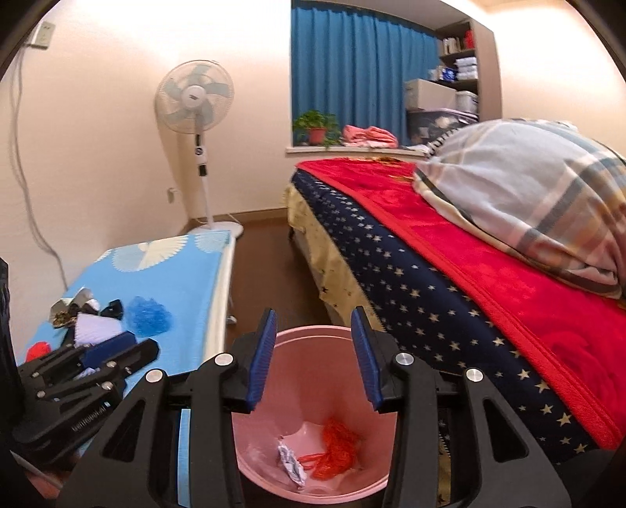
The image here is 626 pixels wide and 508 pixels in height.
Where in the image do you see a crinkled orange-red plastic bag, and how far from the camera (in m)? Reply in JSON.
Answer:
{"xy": [339, 449], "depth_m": 0.345}

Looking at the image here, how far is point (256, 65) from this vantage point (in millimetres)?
1171

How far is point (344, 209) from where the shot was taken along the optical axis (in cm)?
47.8

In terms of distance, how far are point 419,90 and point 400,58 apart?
53.2cm

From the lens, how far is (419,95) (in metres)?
1.75

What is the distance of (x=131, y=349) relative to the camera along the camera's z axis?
0.12 metres

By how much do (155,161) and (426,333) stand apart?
4.432 feet

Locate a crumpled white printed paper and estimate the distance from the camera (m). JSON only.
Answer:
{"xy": [290, 461], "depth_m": 0.315}

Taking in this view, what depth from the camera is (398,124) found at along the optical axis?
2.12 m

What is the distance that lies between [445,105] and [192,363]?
2.69 metres

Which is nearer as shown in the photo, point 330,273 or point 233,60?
point 330,273

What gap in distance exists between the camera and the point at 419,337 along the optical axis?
0.25 metres

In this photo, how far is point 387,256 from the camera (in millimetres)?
321

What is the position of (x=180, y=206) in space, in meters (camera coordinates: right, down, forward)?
(-0.876, -0.338, 1.401)

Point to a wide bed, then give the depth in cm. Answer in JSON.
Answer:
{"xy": [450, 273], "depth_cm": 22.7}

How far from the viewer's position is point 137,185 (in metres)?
0.82

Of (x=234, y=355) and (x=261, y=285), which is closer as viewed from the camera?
(x=234, y=355)

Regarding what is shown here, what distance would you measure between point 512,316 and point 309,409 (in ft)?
1.32

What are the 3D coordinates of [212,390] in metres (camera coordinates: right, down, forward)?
(-0.031, 0.041, 0.060)

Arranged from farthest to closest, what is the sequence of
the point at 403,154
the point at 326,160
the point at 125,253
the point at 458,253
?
the point at 403,154, the point at 326,160, the point at 125,253, the point at 458,253

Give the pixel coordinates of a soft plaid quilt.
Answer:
[528,203]
